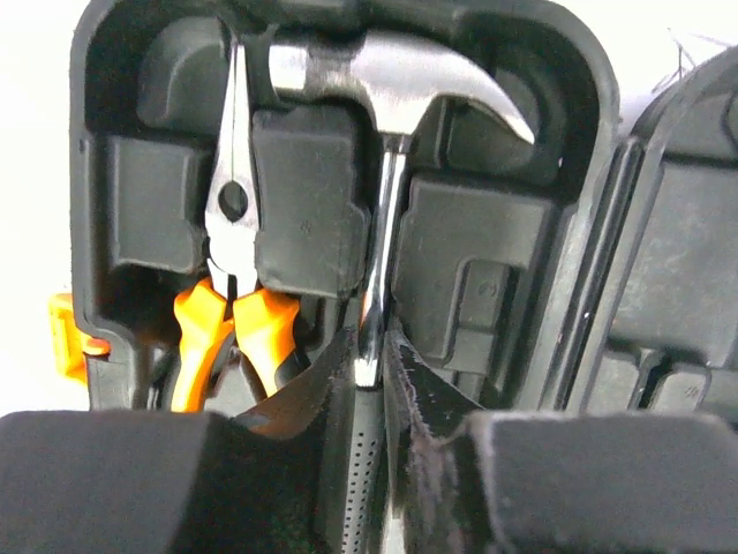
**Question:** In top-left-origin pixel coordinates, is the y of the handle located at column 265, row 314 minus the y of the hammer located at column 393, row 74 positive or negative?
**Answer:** positive

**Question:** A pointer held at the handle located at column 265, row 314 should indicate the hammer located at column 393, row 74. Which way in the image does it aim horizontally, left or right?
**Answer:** right

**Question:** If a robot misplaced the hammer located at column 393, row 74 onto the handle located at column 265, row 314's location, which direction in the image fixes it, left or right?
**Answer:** right

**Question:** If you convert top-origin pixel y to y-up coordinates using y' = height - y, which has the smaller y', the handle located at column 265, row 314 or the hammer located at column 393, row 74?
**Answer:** the handle

